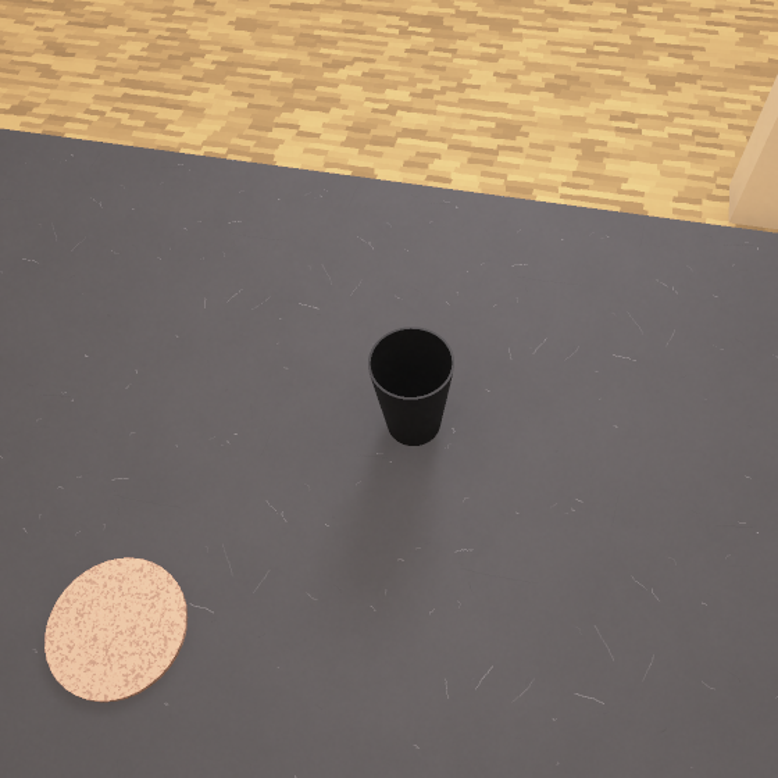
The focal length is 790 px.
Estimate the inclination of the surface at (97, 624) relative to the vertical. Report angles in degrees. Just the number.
90
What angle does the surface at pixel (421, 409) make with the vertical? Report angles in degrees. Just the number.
6
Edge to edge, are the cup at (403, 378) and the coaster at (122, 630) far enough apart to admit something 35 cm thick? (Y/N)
N.
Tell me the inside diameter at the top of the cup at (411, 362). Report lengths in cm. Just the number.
5
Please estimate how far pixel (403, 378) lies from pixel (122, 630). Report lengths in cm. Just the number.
24
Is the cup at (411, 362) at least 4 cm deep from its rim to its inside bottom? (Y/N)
Y.
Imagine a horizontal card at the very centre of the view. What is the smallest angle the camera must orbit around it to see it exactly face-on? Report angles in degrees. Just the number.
31
